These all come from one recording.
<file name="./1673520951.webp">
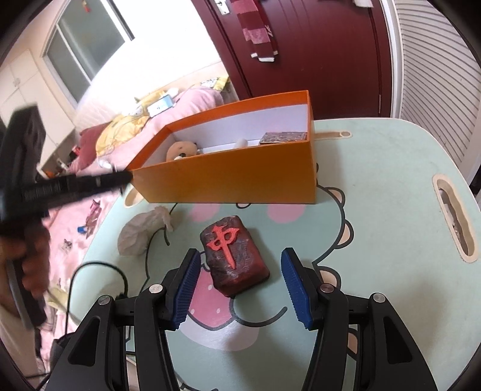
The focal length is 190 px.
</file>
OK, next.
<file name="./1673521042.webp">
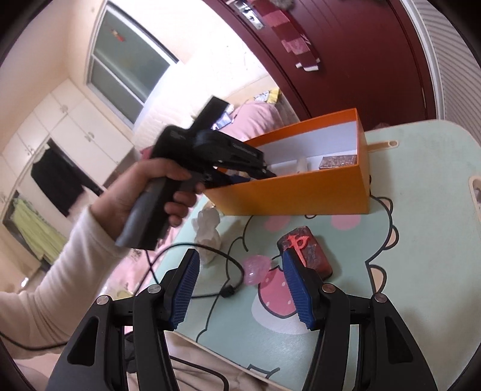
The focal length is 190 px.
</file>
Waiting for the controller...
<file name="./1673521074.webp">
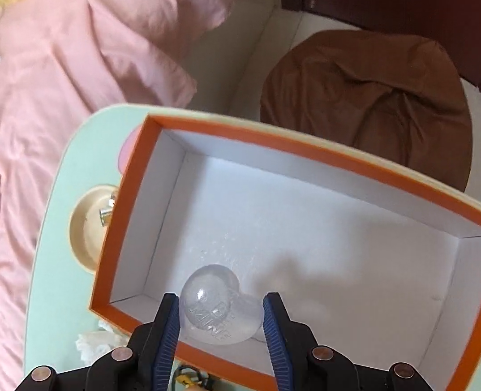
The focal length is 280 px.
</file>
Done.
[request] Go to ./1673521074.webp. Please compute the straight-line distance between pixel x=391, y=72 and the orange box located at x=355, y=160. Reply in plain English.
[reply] Between pixel x=391, y=72 and the orange box located at x=355, y=160, the distance is 0.507 meters.
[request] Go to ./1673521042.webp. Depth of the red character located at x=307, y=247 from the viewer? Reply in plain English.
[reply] Along the camera's viewing axis, the red character located at x=307, y=247 is 0.163 meters out.
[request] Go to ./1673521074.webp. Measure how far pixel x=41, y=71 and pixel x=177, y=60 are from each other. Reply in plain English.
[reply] The actual distance between pixel x=41, y=71 and pixel x=177, y=60 is close to 0.233 meters.
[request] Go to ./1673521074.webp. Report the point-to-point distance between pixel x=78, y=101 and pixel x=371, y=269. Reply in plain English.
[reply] The real-world distance between pixel x=78, y=101 and pixel x=371, y=269 is approximately 0.386 meters.
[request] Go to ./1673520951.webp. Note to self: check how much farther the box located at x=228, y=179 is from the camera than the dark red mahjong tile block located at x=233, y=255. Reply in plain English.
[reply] Along the optical axis, the box located at x=228, y=179 is offset behind the dark red mahjong tile block located at x=233, y=255 by 0.042 meters.
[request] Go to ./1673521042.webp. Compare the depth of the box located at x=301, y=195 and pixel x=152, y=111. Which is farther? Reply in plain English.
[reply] Of the pair the box located at x=301, y=195 and pixel x=152, y=111, the one farther out is pixel x=152, y=111.
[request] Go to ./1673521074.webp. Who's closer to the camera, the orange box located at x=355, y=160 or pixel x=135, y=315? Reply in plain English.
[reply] Measured from the camera, the closer of the orange box located at x=355, y=160 and pixel x=135, y=315 is the orange box located at x=355, y=160.
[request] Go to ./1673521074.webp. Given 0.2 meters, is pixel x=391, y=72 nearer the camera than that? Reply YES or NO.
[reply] NO
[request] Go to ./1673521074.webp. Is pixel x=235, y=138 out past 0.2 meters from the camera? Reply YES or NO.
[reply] NO
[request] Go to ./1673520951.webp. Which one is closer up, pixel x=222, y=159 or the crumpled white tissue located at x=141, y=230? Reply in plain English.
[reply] Of pixel x=222, y=159 and the crumpled white tissue located at x=141, y=230, the one in front from the camera's view is pixel x=222, y=159.
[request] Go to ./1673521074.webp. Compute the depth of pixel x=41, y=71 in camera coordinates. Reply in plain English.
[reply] Along the camera's viewing axis, pixel x=41, y=71 is 0.334 meters out.
